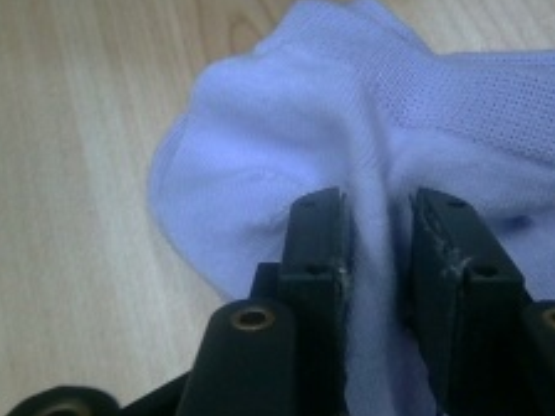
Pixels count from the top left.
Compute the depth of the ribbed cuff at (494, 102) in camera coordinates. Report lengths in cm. Roughly 9.5 centimetres
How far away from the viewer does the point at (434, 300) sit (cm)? Roughly 8.0 centimetres
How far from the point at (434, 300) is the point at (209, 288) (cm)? Roughly 4.6 centimetres
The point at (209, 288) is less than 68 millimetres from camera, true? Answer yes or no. No
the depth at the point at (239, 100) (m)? Roughly 0.105 metres
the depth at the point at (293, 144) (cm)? Roughly 10.4 centimetres
